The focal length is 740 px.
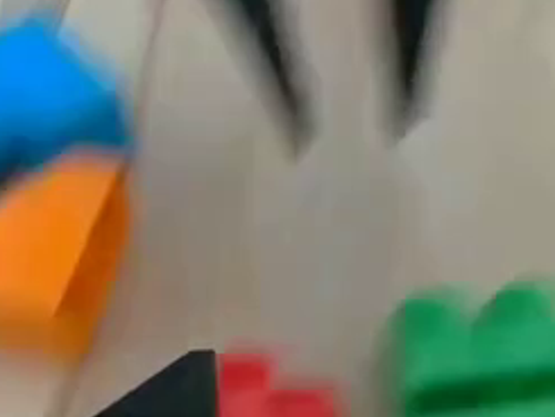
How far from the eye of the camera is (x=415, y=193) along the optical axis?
0.290 m

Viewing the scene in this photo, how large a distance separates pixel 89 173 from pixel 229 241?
5.5cm

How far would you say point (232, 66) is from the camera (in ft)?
1.124

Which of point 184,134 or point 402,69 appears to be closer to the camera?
point 402,69

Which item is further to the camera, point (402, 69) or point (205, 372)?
point (402, 69)

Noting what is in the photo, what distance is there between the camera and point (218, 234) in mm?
278

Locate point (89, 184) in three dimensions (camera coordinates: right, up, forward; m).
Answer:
(-0.062, 0.007, 0.253)

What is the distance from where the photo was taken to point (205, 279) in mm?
264

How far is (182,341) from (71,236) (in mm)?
49

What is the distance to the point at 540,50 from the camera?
35.0 centimetres

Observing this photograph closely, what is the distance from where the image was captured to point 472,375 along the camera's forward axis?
0.202m

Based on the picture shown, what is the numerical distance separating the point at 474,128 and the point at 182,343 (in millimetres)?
157

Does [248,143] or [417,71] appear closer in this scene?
[417,71]

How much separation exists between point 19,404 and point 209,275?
0.075 meters

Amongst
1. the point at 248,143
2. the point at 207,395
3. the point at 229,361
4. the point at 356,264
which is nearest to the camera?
the point at 207,395

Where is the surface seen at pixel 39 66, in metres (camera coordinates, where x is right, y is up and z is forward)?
(-0.090, 0.053, 0.291)

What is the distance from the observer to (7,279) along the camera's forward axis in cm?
22.7

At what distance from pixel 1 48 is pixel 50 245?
103 millimetres

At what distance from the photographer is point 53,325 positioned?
225mm

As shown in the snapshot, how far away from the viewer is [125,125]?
291mm

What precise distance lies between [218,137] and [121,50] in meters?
0.074

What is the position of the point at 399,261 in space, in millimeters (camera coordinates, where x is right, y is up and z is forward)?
(45, -20, 268)

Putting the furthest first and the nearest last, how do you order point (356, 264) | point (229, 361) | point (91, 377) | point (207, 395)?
point (356, 264) → point (91, 377) → point (229, 361) → point (207, 395)
